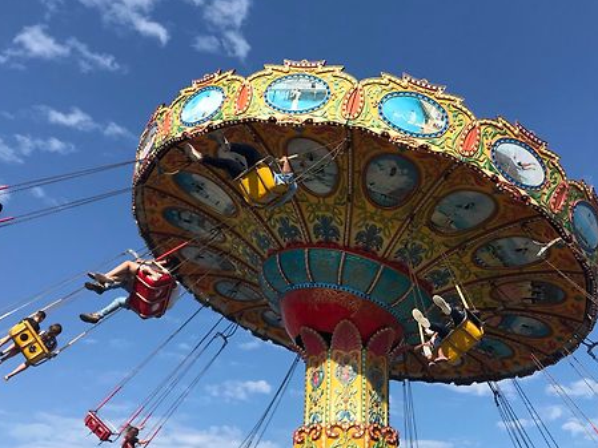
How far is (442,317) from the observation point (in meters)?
14.2

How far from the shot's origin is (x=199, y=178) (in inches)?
533

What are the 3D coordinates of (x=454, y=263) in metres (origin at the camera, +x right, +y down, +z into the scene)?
(2.89, 0.74, 13.73)

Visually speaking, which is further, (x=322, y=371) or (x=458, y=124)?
(x=322, y=371)

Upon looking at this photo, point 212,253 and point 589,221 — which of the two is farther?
point 212,253

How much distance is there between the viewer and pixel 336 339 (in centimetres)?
1384

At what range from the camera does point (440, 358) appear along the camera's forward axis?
1117 cm

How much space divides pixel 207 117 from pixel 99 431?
6.42m

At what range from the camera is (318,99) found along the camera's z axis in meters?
11.5

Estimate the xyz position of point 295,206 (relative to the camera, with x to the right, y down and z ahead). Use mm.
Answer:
(-65, -303, 13251)

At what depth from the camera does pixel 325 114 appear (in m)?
11.3

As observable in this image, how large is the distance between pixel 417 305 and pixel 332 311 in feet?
5.31

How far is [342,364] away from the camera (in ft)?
44.8

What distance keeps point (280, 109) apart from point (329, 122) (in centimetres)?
83

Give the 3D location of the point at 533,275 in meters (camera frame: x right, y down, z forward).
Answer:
(4.42, 0.97, 13.86)

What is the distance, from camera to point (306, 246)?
44.4 ft

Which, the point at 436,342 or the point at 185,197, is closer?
the point at 436,342

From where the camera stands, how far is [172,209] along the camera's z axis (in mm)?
14614

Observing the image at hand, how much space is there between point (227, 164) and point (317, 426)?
495 centimetres

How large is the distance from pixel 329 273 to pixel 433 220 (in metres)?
2.15

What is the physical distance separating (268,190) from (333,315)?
149 inches
